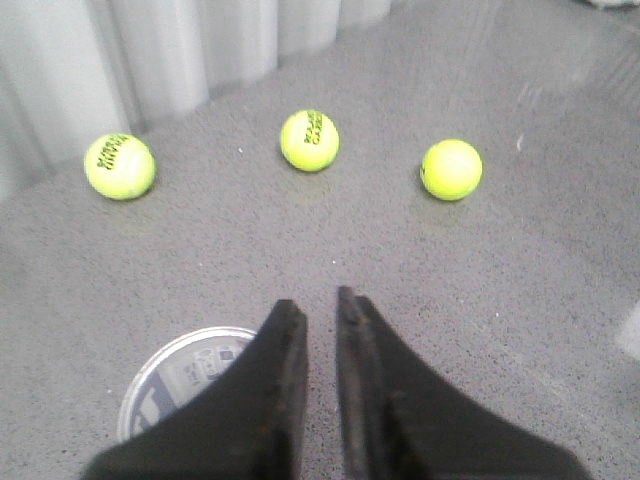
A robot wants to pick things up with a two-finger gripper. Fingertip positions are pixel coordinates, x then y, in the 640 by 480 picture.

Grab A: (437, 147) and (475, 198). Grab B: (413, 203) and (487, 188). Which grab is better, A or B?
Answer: A

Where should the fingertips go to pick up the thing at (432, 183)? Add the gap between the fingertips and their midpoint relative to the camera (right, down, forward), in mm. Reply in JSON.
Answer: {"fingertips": [[415, 177], [486, 168]], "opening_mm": 85, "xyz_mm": [145, -49, 544]}

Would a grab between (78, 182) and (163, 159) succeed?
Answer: Yes

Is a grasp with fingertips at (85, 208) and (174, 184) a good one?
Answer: No

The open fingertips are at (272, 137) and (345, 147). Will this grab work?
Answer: Yes

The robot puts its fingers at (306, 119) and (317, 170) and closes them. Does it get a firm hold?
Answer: Yes

